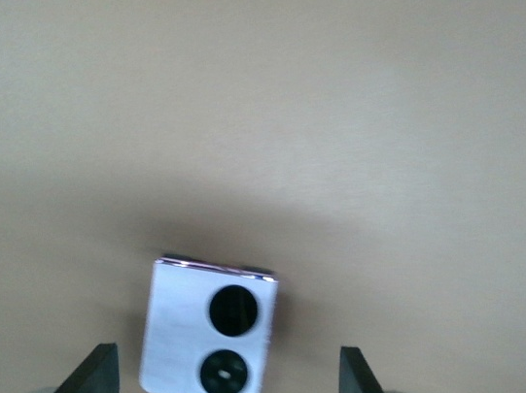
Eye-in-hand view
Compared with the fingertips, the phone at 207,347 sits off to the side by 1.8 cm to the left.
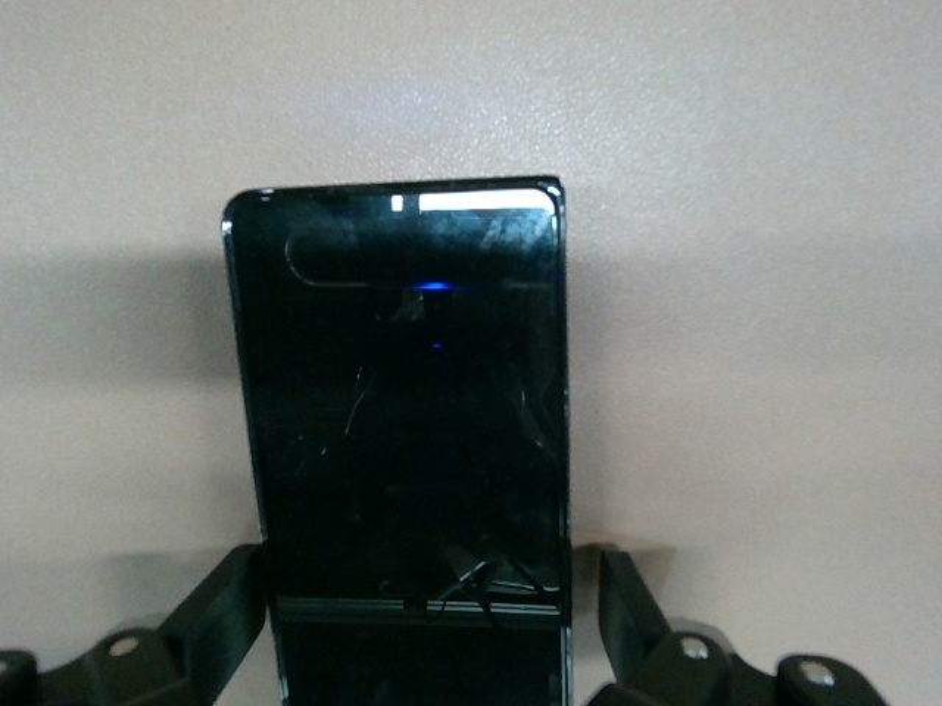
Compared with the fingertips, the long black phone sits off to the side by 0.4 cm to the left.
